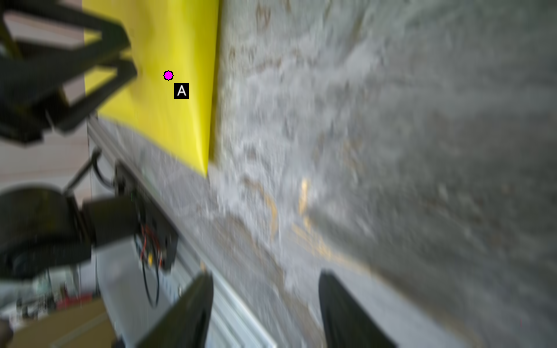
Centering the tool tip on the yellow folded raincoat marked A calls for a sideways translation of 9 cm left.
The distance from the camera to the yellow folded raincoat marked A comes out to 17 cm.
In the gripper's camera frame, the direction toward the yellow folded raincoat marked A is up.
